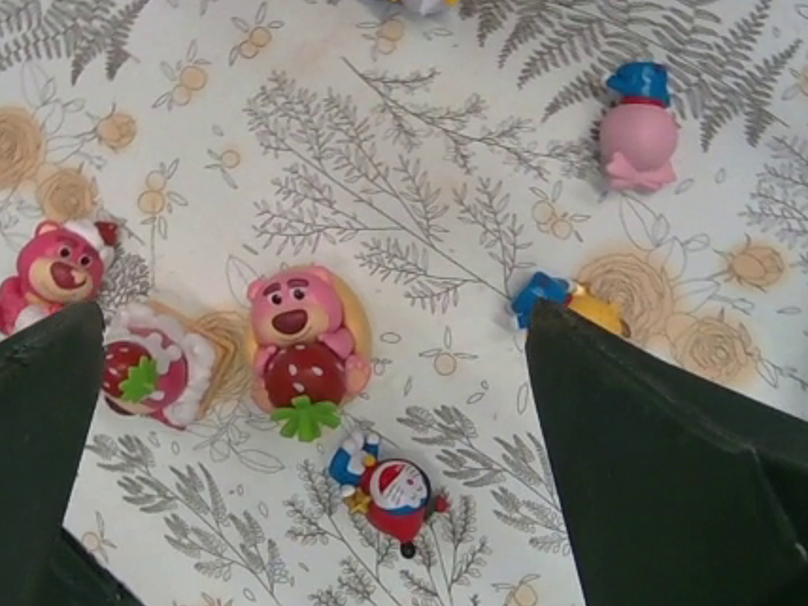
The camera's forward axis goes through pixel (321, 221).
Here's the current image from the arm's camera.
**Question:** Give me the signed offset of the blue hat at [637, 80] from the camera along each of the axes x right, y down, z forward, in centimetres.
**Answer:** [12.7, -5.7, 29.6]

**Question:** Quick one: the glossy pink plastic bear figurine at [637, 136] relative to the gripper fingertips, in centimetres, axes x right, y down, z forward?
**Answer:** [12.5, -5.2, 14.1]

